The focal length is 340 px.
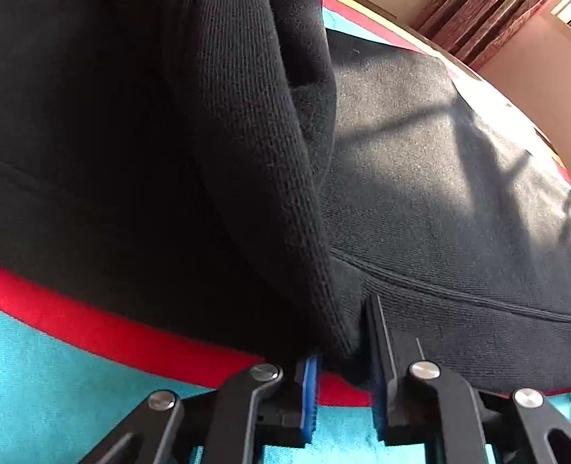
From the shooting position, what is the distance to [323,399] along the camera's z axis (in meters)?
0.115

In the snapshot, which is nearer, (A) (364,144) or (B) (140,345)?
(B) (140,345)

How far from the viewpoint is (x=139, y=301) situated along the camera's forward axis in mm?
102

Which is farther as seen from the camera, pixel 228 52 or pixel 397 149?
pixel 397 149

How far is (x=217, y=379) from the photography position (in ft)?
0.340

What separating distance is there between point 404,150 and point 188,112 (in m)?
0.148

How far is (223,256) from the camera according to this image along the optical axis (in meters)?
0.110

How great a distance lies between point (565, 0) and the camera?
642 millimetres

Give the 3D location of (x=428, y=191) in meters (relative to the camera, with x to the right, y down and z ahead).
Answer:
(0.083, -0.024, 0.183)

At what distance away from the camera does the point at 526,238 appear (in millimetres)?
208

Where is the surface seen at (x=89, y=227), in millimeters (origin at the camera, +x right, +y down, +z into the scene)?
(-67, -1, 100)

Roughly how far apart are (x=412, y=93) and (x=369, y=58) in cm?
4.5

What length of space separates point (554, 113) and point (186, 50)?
41.59 inches

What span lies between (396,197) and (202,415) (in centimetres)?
14.1

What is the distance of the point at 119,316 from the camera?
3.89 inches

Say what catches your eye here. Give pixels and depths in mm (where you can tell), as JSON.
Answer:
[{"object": "striped sheet", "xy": [18, 357]}, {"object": "cloth", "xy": [258, 138], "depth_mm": 86}]

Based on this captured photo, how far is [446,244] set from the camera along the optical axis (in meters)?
0.165

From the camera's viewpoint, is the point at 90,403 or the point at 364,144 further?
the point at 364,144
